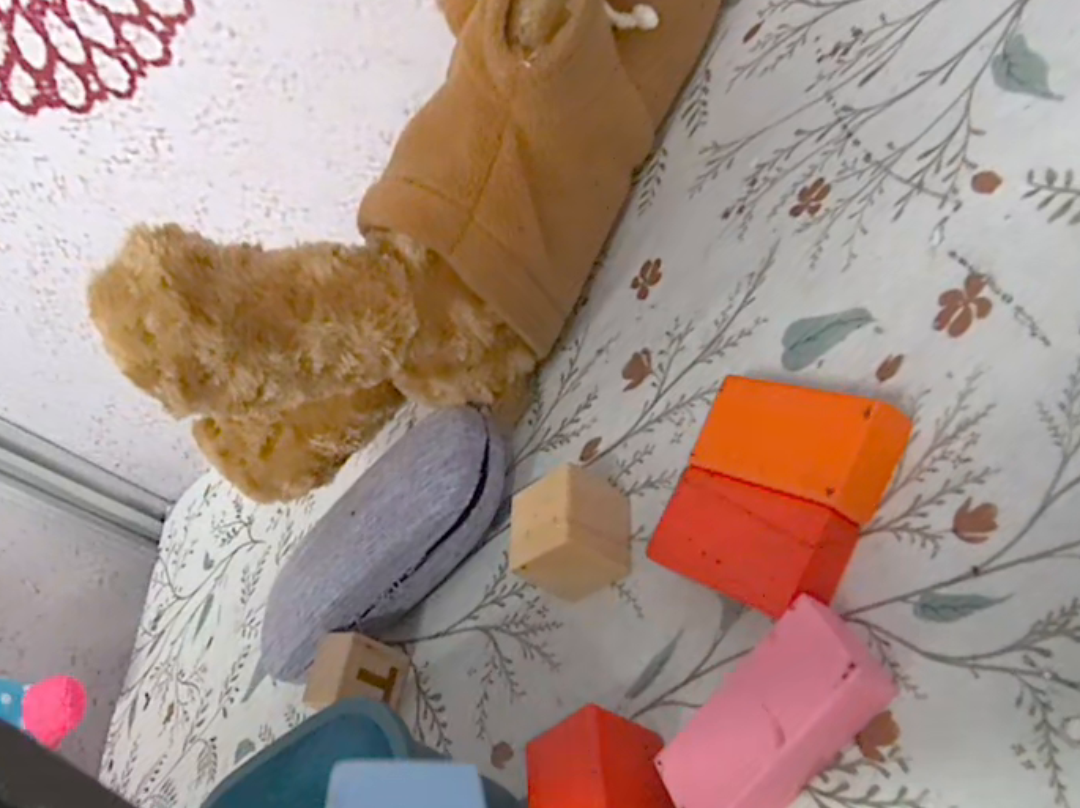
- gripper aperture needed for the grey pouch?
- 5.4 centimeters
